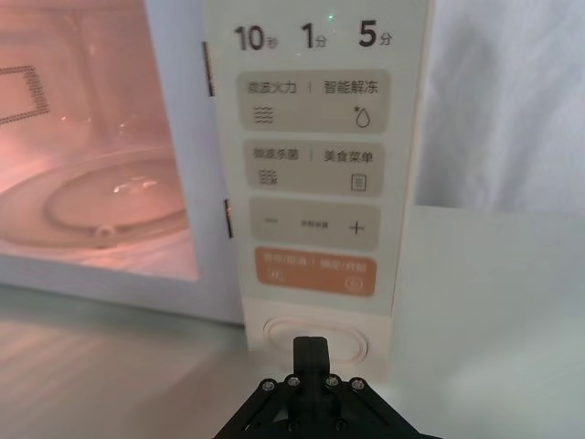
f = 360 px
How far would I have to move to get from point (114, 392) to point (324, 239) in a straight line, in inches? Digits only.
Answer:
6.6
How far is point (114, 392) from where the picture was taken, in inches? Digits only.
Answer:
8.7
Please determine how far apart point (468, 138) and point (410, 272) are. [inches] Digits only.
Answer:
9.2
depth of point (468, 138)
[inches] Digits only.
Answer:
17.7
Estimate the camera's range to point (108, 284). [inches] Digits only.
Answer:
10.2
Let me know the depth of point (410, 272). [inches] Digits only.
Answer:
12.4
